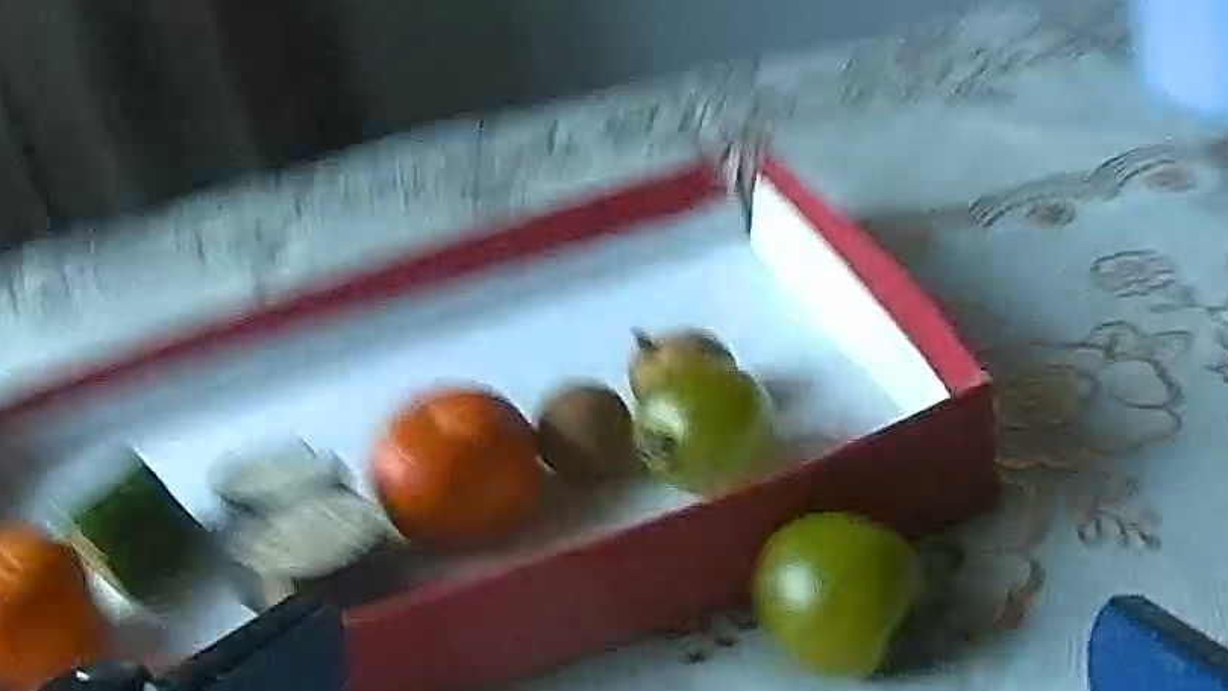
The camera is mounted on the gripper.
Could you say which is larger in real life, the orange at (460, 452) or the green fruit at (839, 582)? Answer: The orange.
the move from the green fruit at (839, 582) to the orange at (460, 452) in camera left/right, up/down, forward/back? Roughly is fine. Answer: Left by 0.09 metres / up by 0.02 metres / forward by 0.06 metres.
